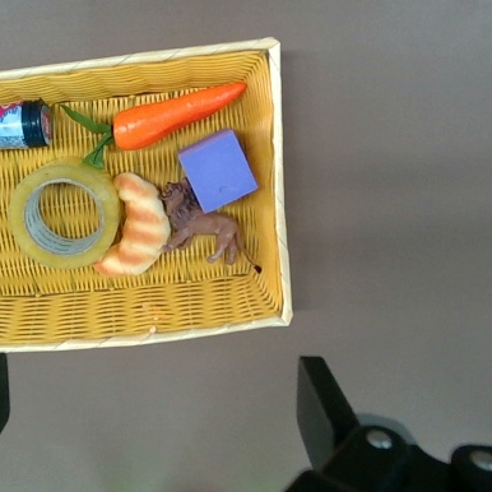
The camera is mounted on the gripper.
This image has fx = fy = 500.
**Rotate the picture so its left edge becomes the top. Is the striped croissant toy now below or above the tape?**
Below.

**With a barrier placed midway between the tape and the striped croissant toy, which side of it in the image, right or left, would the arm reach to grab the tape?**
Left.

